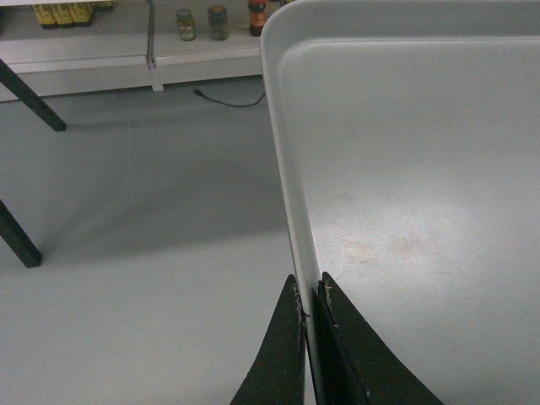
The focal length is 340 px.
1. i need the depth for pixel x=42, y=116
117cm
2. i need the depth for pixel x=327, y=37
16cm
3. i need the depth for pixel x=71, y=124
129cm
4. i need the depth for pixel x=284, y=139
12cm
